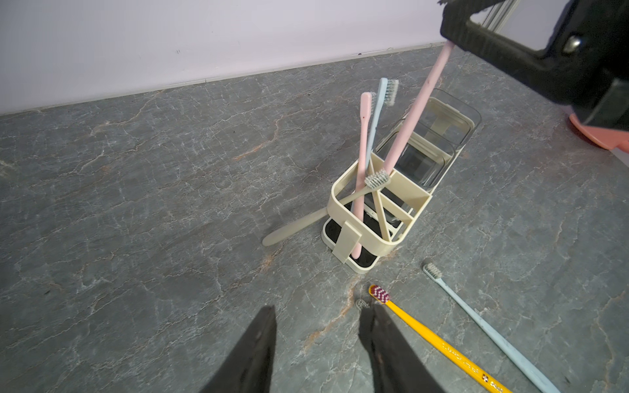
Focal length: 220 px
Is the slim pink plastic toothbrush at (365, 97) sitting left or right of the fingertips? Right
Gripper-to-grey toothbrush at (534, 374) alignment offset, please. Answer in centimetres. Right 24.2cm, down 19.2cm
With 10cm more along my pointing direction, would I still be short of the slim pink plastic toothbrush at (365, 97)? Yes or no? Yes
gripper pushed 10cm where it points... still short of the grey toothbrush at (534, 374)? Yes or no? No
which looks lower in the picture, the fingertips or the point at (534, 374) The point at (534, 374)
